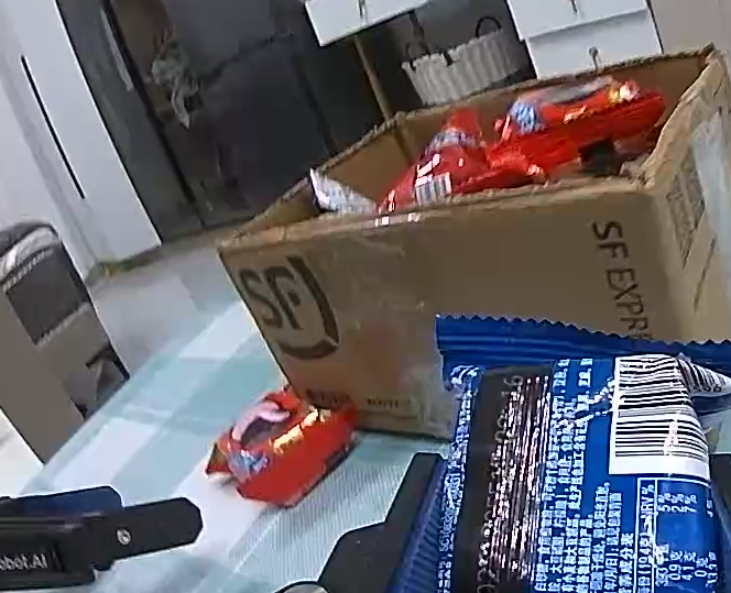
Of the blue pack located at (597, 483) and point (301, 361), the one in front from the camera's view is the blue pack located at (597, 483).
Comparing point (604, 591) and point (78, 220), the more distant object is point (78, 220).
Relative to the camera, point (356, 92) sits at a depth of 221 centimeters.
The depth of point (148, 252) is 325 centimeters.
